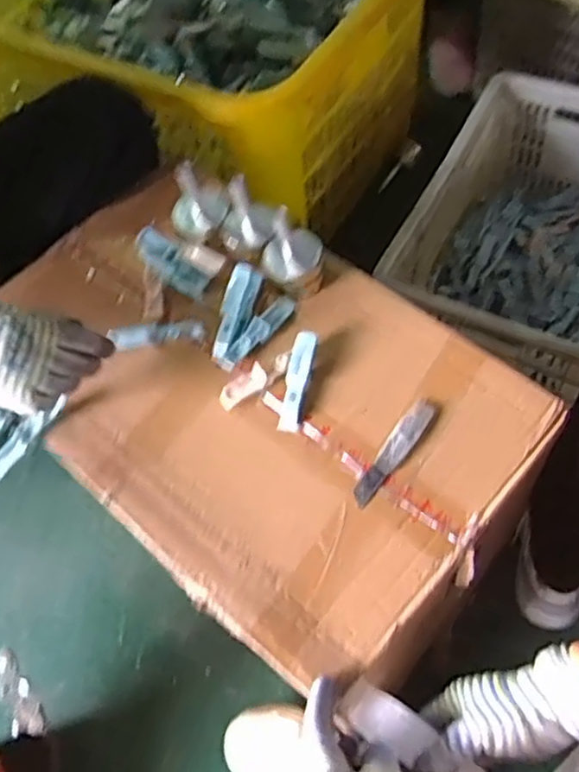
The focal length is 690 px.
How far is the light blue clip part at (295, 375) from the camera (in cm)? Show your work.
Edge pixels: (307, 330), (286, 432)
Real size parallel to the image plane ~ 10.6 cm
Apparent size = sqrt((307 - 286)**2 + (432 - 330)**2) = 104 px
Depth = focal length * real size / apparent size = 690 * 10.6 / 104 = 70.3 cm
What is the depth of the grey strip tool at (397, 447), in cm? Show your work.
Edge pixels: (431, 401), (357, 503)
Real size parallel to the image plane ~ 12.1 cm
Apparent size = sqrt((431 - 357)**2 + (503 - 401)**2) = 126 px
Depth = focal length * real size / apparent size = 690 * 12.1 / 126 = 66.3 cm
